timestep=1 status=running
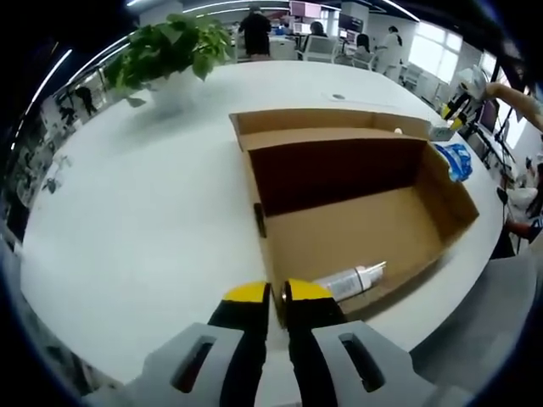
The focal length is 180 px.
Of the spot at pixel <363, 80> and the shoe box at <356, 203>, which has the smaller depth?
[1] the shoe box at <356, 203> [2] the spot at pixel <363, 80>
[1]
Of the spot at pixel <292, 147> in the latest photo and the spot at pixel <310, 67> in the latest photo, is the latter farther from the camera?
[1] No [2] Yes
[2]
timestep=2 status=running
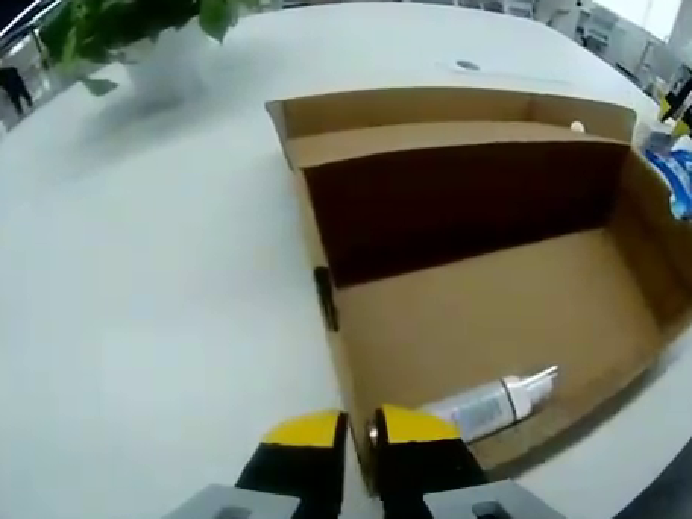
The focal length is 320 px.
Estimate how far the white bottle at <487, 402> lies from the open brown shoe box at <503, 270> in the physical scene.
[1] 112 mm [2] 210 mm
[1]
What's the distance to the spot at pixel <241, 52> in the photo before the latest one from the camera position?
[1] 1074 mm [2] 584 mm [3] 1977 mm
[3]
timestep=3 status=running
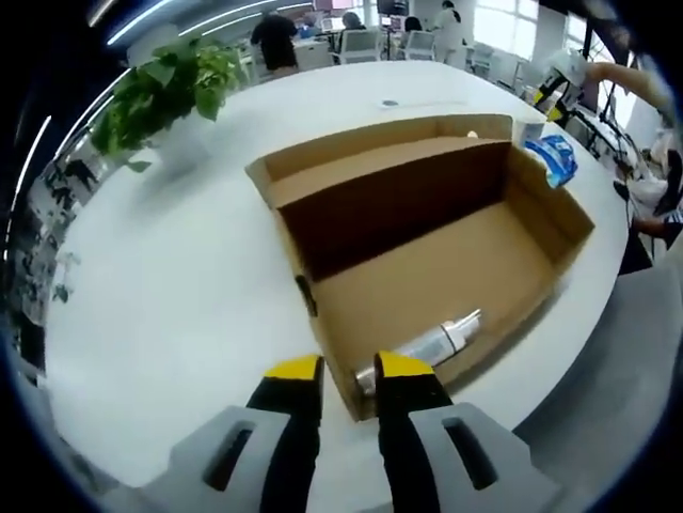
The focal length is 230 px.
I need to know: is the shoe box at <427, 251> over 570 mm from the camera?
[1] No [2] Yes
[1]
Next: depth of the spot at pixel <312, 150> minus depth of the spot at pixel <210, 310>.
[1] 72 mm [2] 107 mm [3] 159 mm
[1]
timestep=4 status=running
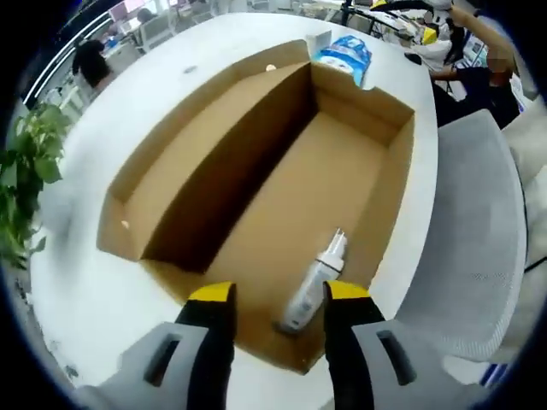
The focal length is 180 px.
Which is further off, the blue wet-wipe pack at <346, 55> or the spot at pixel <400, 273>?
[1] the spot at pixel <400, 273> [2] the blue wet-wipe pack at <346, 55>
[2]
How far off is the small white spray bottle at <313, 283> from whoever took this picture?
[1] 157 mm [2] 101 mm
[1]
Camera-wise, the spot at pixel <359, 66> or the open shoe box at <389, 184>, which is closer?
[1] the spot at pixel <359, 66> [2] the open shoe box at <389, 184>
[2]
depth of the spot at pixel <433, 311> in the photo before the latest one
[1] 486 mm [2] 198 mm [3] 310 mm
[2]
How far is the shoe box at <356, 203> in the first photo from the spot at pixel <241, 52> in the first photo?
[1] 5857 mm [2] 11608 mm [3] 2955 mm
[3]
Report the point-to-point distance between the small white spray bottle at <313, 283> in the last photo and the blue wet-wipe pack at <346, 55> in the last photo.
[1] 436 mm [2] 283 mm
[1]
